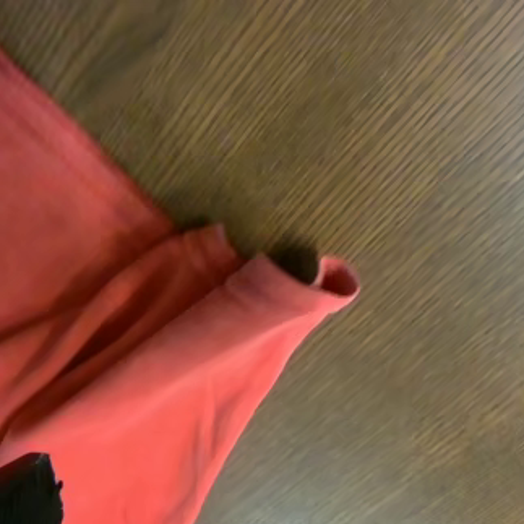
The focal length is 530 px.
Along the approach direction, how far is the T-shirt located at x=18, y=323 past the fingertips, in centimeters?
11.9
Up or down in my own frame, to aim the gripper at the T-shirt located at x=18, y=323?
down
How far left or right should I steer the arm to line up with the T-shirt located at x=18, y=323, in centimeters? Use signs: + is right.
-11.9
